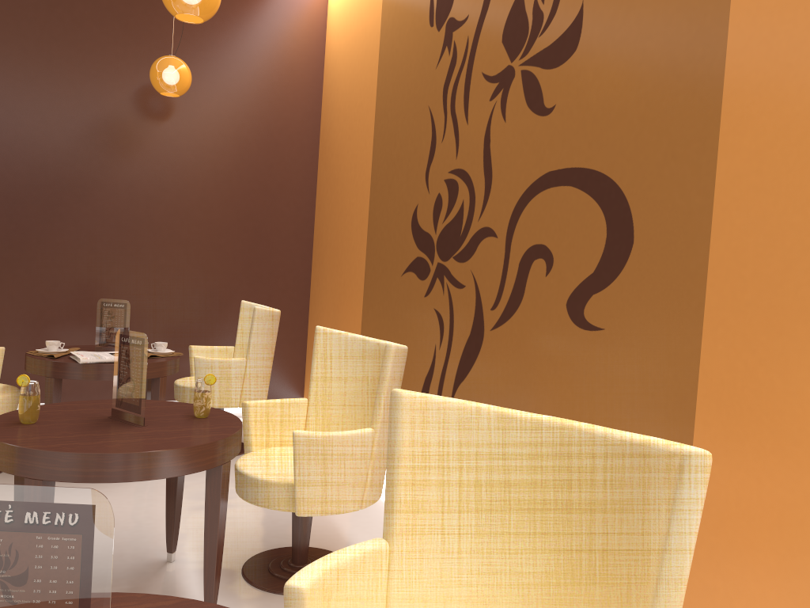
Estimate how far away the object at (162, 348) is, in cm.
445.6
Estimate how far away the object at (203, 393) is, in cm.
273.8
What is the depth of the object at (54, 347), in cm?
416.2
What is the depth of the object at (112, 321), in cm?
435.4
